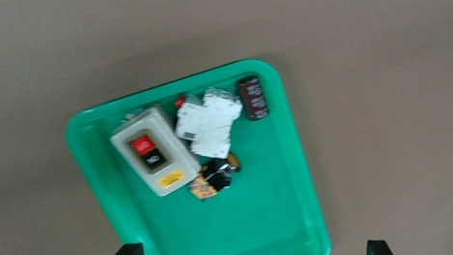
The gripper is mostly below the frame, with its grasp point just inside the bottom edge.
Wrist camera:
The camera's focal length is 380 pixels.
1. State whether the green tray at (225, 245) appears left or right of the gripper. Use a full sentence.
The side of the gripper that the green tray at (225, 245) is on is the left.
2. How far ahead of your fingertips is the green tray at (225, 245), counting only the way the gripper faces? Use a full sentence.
Along the gripper's pointing direction, the green tray at (225, 245) lies ahead of the fingertips by 37.9 cm.
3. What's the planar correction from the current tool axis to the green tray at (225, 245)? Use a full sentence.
To line the gripper up with the green tray at (225, 245) in its own frame, it should move 7.3 cm left and 17.8 cm down.
